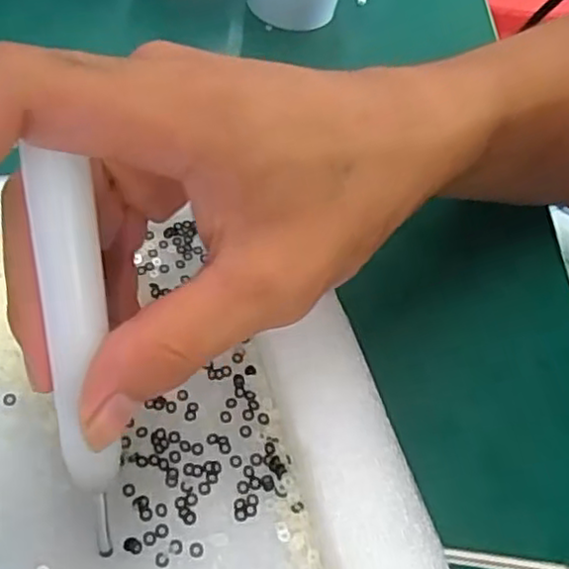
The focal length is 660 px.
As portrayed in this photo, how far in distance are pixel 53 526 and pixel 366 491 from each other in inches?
3.47

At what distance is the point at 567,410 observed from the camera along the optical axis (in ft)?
0.870

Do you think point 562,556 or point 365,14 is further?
point 365,14

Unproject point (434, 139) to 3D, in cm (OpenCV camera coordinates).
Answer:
(4.1, -4.0, 18.5)

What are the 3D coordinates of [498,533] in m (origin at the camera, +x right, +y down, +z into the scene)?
(0.066, 0.077, 0.233)

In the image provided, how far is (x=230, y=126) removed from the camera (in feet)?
0.476

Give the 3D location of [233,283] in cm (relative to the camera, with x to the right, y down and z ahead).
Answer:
(-1.2, 0.0, 15.9)

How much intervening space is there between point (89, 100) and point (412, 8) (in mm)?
322

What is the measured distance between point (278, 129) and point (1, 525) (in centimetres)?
13.5

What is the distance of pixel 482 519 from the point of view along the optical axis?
0.771 ft

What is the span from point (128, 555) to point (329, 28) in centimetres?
29.1

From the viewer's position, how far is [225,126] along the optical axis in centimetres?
14.5

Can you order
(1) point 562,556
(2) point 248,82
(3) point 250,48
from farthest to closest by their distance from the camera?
(3) point 250,48, (1) point 562,556, (2) point 248,82

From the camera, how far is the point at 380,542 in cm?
18.9

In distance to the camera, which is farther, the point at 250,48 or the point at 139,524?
the point at 250,48

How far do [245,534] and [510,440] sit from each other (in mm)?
104

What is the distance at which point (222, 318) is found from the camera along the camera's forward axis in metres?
0.159

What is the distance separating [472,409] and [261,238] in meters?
0.135

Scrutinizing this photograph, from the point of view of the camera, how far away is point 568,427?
10.27 inches

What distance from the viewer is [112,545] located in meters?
0.192

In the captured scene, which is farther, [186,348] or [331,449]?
[331,449]

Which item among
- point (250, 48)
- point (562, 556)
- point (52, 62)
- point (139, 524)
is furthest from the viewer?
point (250, 48)

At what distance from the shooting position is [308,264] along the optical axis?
0.162 metres
